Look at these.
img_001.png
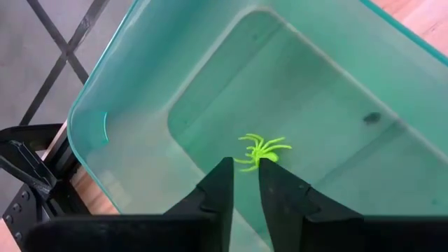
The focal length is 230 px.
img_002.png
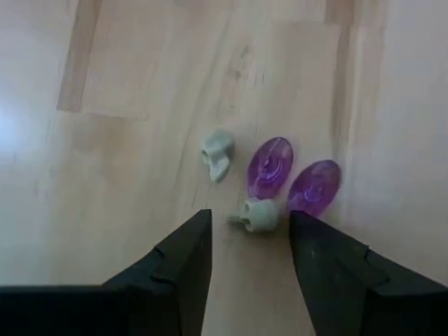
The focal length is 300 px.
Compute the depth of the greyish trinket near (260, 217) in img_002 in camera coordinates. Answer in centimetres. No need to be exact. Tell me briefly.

11 cm.

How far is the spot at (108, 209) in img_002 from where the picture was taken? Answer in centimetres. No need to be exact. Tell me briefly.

I'd say 12 cm.

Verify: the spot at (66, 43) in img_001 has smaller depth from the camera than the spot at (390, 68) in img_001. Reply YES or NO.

NO

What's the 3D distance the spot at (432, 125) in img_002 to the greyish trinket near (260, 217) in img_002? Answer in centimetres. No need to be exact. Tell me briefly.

It comes to 7 cm.

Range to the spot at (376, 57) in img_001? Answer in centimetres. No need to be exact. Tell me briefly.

Its depth is about 12 cm.

